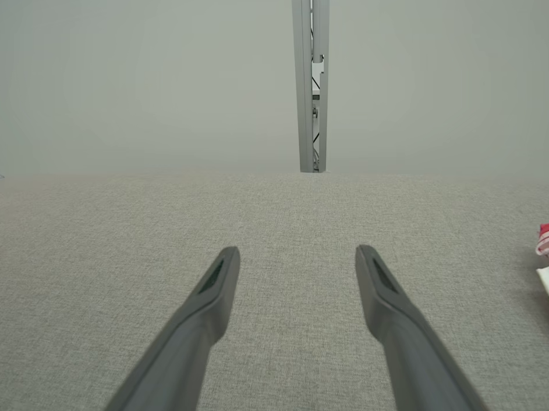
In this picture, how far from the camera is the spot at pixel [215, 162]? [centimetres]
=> Depth: 74.2 centimetres.
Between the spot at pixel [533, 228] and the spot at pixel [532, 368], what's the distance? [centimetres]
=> It's about 17.9 centimetres.
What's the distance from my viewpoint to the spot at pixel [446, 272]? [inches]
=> Roughly 9.0 inches from the viewpoint.
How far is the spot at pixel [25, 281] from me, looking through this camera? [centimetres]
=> Somewhere near 26.3 centimetres.
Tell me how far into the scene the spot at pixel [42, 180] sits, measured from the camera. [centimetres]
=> Its depth is about 50.8 centimetres.
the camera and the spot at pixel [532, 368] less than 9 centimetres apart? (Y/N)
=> N
